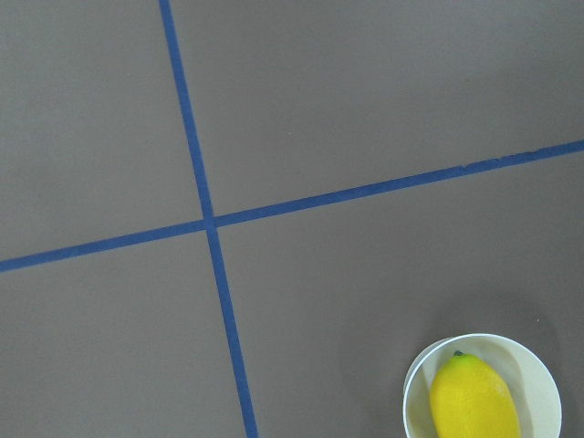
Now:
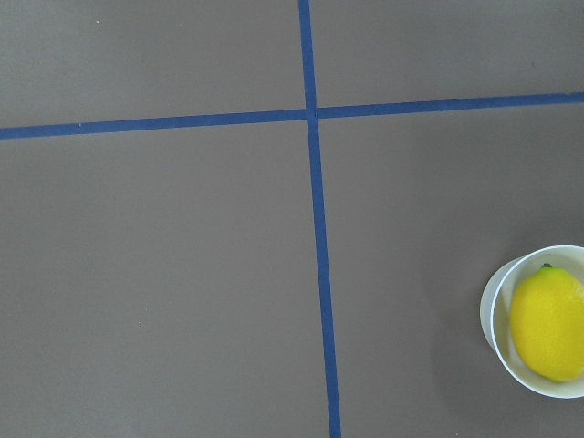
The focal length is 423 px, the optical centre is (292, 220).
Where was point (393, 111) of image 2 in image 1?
[290, 210]
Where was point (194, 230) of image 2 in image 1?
[108, 356]
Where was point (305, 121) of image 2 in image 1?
[204, 232]
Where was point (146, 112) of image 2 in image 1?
[49, 245]
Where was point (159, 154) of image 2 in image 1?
[66, 285]
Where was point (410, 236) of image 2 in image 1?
[323, 334]
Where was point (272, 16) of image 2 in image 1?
[160, 133]
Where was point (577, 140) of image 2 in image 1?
[480, 211]
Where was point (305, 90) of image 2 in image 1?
[201, 201]
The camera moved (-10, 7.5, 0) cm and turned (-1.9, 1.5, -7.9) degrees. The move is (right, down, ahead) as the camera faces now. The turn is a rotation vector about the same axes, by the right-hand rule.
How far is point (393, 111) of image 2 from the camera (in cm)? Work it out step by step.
Same point in image 1: (290, 210)
Lens distortion: small
Without the rotation = (290, 210) rotated by (1.9, -1.5, 7.9) degrees = (281, 195)
Disparity in x = 281 - 393 = -112 px
Pixels from centre = 281 - 292 = -11 px
Depth = (focal length · move right - pixels from centre · move ahead) / disparity = (423 · (-10) - (-11) · 0) / (-112) = (-4230 - 0) / (-112) = -4230 / (-112) = 37.8 cm
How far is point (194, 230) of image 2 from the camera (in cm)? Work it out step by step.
Same point in image 1: (108, 356)
Lens distortion: small
Without the rotation = (108, 356) rotated by (1.9, -1.5, 7.9) degrees = (80, 315)
Disparity in x = 80 - 194 = -114 px
Pixels from centre = 80 - 292 = -212 px
Depth = (focal length · move right - pixels from centre · move ahead) / disparity = (423 · (-10) - (-212) · 0) / (-114) = (-4230 - 0) / (-114) = -4230 / (-114) = 37.1 cm
